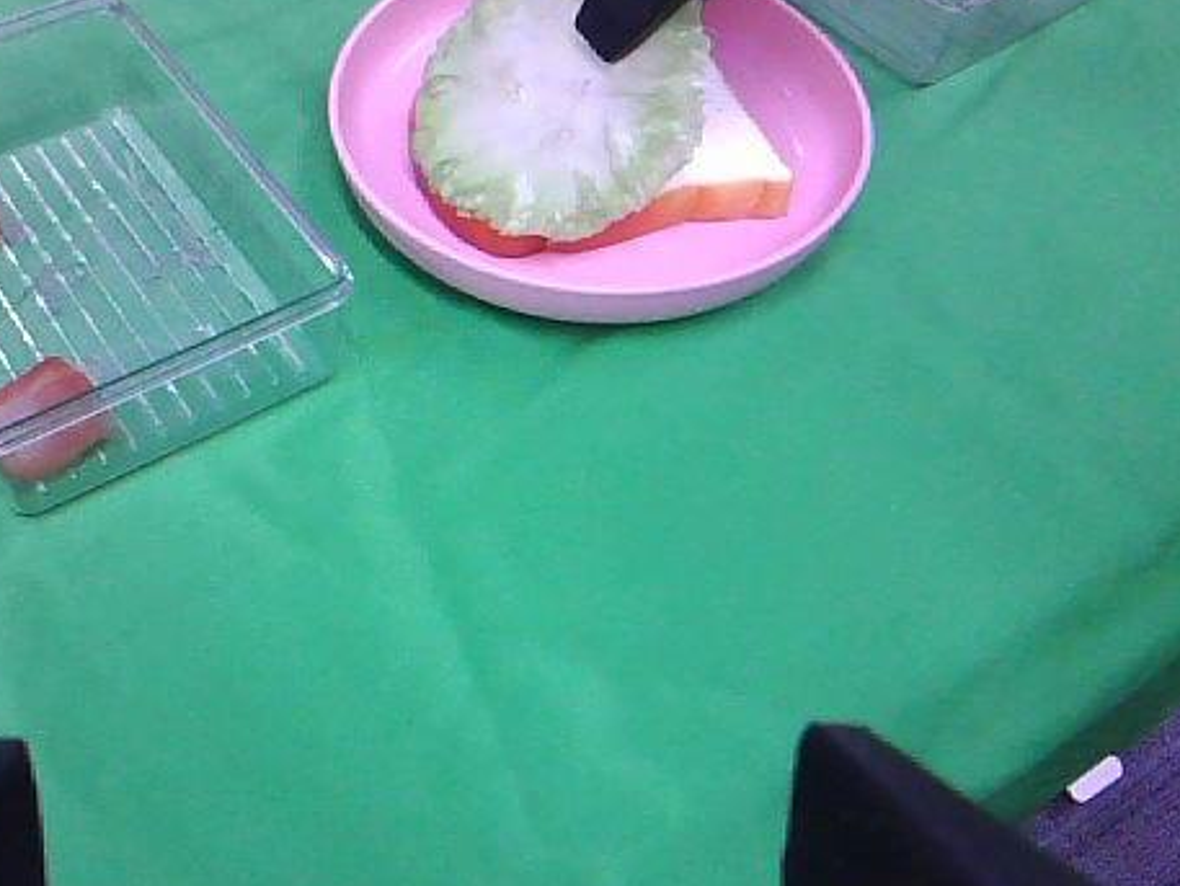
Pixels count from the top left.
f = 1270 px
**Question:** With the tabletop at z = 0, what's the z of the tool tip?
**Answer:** approximately 0.232 m

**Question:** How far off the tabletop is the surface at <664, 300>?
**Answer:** approximately 0.021 m

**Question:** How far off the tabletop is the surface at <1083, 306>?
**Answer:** approximately 0.000 m

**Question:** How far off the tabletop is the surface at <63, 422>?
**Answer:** approximately 0.044 m

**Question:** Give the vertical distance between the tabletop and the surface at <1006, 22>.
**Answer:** approximately 0.019 m

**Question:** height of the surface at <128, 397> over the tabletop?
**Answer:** approximately 0.043 m

